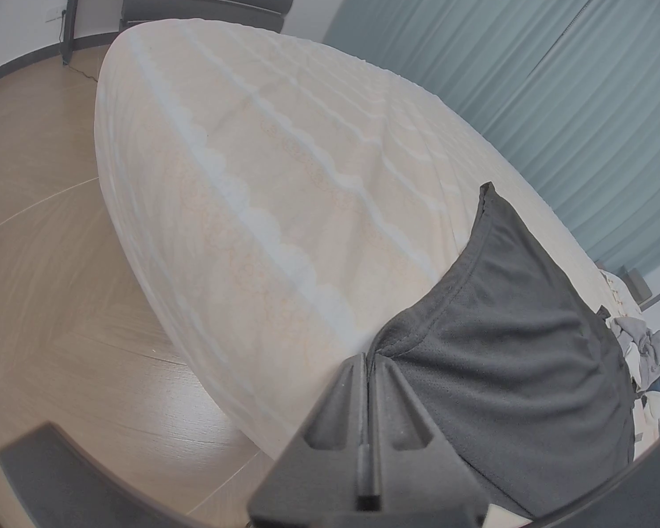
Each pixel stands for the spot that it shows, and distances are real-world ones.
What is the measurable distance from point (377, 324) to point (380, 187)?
0.12m

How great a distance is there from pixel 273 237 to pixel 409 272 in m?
0.09

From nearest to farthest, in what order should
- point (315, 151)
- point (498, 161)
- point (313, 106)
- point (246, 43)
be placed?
point (315, 151) < point (313, 106) < point (246, 43) < point (498, 161)

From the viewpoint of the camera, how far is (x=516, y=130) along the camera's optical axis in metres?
1.02

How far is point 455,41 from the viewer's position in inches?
37.57

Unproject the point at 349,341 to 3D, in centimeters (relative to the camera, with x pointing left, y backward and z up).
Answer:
(-0.8, -10.7, -3.7)

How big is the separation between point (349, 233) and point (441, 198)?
0.460 ft

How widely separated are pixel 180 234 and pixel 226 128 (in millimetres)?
83

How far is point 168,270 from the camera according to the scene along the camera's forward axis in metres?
0.13

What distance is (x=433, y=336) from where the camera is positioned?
0.389 feet

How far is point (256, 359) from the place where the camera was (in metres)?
0.11

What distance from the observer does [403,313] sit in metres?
0.12

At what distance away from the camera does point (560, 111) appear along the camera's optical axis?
768mm

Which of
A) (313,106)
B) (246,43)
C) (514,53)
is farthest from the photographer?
(514,53)

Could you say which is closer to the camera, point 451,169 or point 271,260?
point 271,260

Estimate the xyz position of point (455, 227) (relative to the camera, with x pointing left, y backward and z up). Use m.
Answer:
(-0.119, -0.197, 0.033)

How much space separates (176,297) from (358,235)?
4.93 inches

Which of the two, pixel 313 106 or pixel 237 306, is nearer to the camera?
pixel 237 306

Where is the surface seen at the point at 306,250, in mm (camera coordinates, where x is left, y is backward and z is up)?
(12, -122, 7)

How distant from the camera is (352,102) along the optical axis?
274 millimetres

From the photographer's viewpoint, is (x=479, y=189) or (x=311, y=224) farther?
(x=479, y=189)

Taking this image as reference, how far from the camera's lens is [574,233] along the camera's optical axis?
41.39 inches

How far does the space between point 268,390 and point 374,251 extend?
9.9cm
